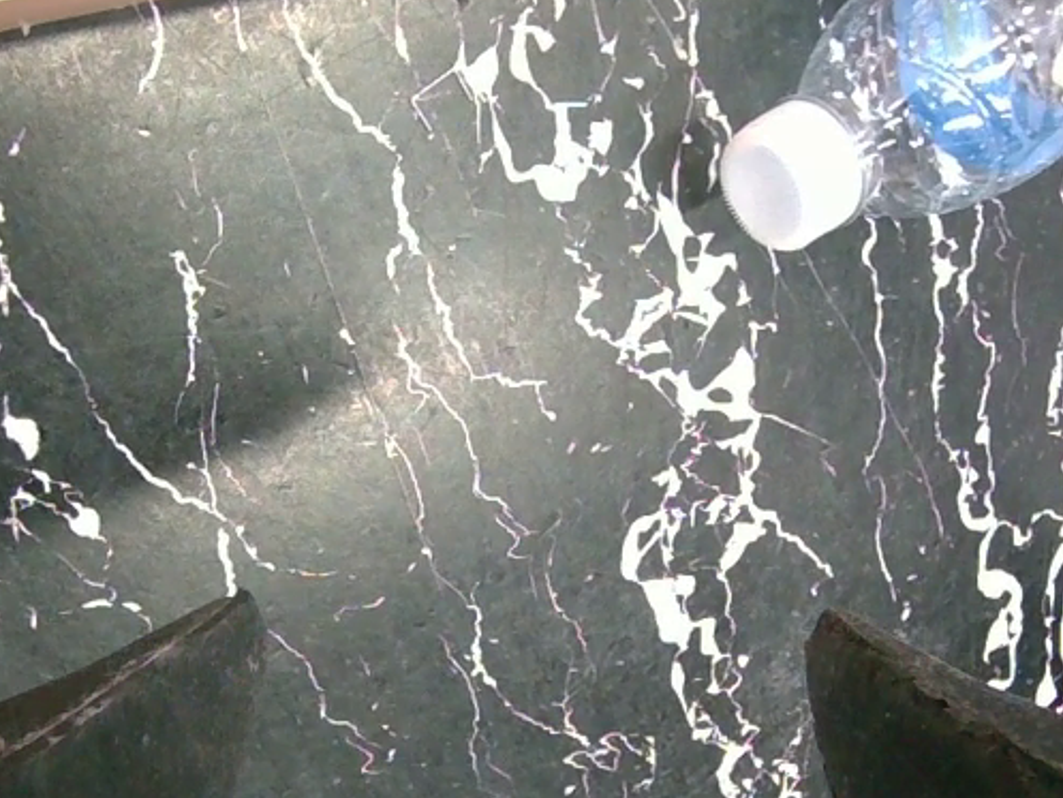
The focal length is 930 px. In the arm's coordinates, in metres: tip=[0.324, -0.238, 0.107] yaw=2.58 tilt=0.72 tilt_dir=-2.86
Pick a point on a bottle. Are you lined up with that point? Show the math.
Bottle: at (963, 75)
Spot straight below the gripper: (348, 474)
Gap right in the picture ~ 0.128 m
Gap up in the picture ~ 0.088 m
Picture right, in the arm's axes = (cos(yaw), sin(yaw)) = (cos(2.58), sin(2.58)) = (-0.846, 0.533)
Picture up, in the arm's axes = (-sin(yaw), cos(yaw)) = (-0.533, -0.846)
Move = gap right * picture right + gap up * picture up = 0.128 * (-0.846, 0.533) + 0.088 * (-0.533, -0.846) = (-0.155, -0.006) m
New position = tip + move = (0.324, -0.238) + (-0.155, -0.006) = (0.169, -0.244) m
Distance to move = sqrt((-0.155)**2 + (-0.006)**2) = 0.155 m
Lined up (within 0.02 m)? 0.155 >= 0.02, so no
